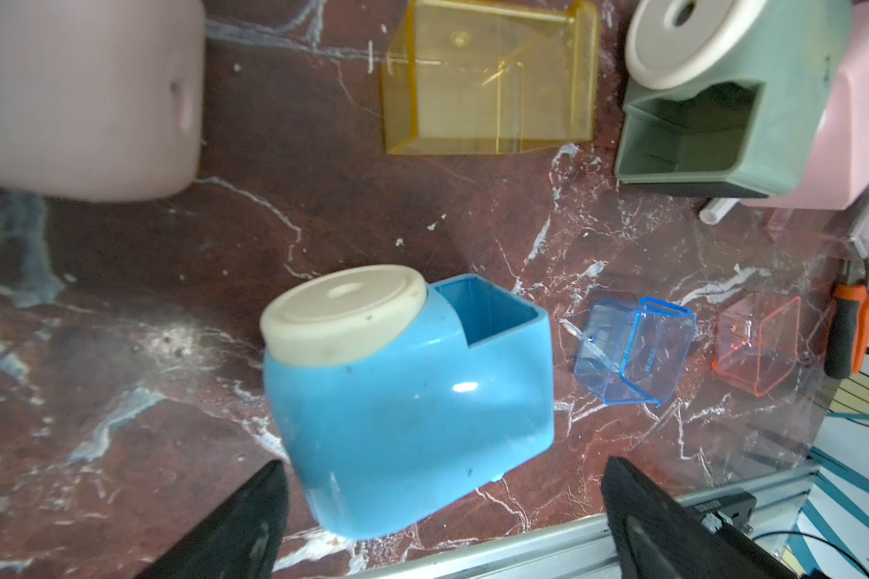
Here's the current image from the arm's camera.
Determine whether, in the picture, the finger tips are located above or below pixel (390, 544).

above

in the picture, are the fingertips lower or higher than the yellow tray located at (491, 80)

lower

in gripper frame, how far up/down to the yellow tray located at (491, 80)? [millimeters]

95 millimeters up

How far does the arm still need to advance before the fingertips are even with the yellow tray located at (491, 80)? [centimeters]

3.9 centimeters

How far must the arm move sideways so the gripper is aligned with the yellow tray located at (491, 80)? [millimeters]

12 millimeters to the right

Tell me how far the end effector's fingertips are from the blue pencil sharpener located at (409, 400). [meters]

0.026 meters

